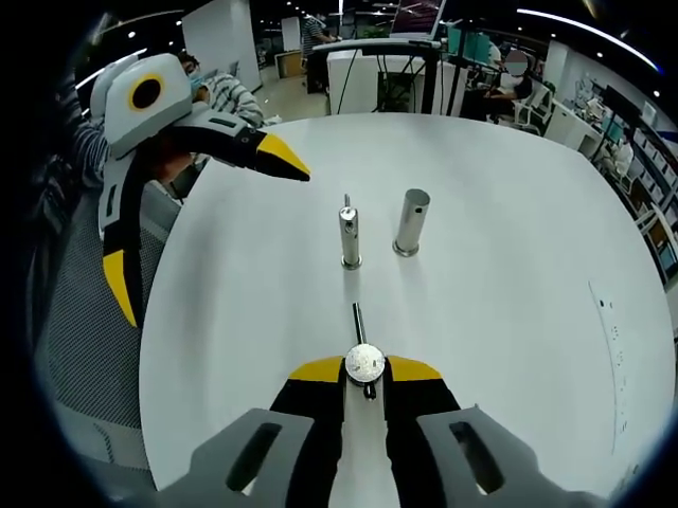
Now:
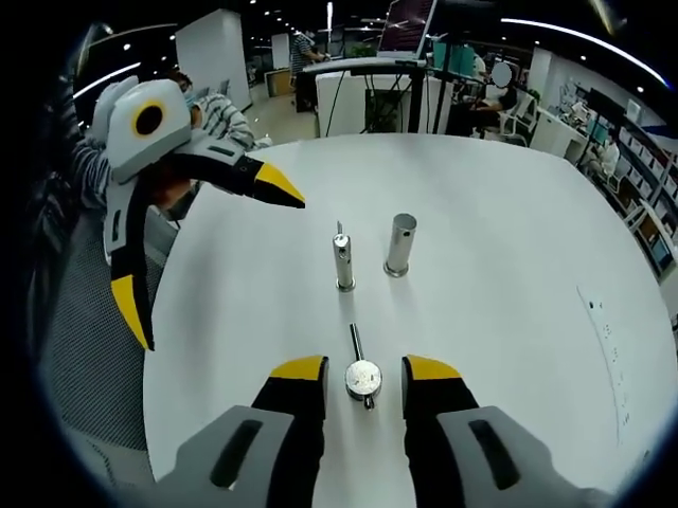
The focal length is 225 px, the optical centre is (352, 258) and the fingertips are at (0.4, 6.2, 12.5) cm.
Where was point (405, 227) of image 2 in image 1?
[417, 202]
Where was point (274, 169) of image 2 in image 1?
[278, 141]
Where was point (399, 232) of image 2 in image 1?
[411, 208]
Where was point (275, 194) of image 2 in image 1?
[278, 166]
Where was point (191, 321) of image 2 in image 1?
[190, 296]
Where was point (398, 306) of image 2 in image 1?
[407, 286]
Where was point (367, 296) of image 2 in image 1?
[374, 275]
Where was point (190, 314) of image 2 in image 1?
[189, 290]
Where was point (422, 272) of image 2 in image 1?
[433, 253]
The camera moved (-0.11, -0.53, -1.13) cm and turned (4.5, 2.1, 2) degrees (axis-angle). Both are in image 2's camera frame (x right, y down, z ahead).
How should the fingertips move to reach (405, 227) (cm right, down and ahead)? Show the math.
Same point in image 1: (417, 202)
Lens distortion: small
With the camera's turn undone = (417, 202) rotated by (-4.5, -2.1, -2) degrees = (406, 219)
Disparity in y = 219 - 227 = -8 px, too small to triangulate
Depth ≈ 17.4 cm
Right of the camera = (x - centre x) · depth / focal length = (405 - 352) · 17.4 / 225 = 4.1 cm
Down from the camera = (y - centre y) · depth / focal length = (227 - 258) · 17.4 / 225 = -2.4 cm
From the fingertips = (right, down, depth) - fingertips = (4.1, -2.4, 17.4) - (0.4, 6.2, 12.5) = (3.7, -8.6, 4.9) cm
If I closed now, would that point be between the fingertips? no
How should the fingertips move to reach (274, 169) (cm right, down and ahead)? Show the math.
Same point in image 1: (278, 141)
Lens distortion: too large to triangulate
Depth ≈ 16.6 cm
Right of the camera ≈ -6.4 cm
Down from the camera ≈ -7.3 cm
From the fingertips = (right, down, depth) - fingertips = (-6.4, -7.3, 16.6) - (0.4, 6.2, 12.5) = (-6.8, -13.5, 4.1) cm
If I closed now, would that point be between the fingertips? no
